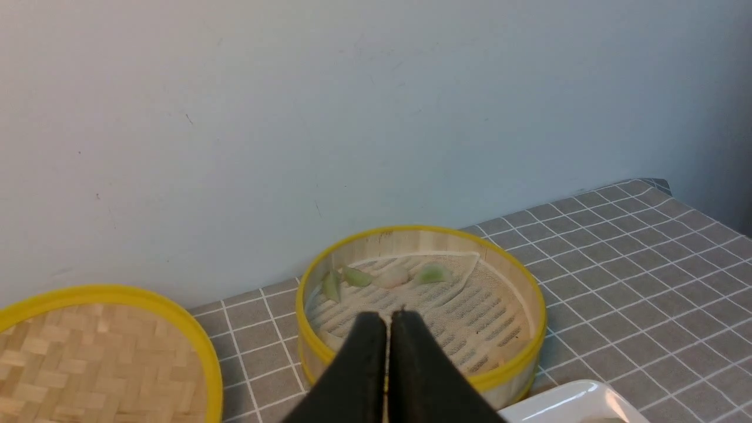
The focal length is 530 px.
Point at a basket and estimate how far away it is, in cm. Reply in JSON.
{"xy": [482, 309], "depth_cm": 58.9}
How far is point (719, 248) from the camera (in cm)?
78.5
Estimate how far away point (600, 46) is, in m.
0.743
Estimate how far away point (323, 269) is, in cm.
61.3
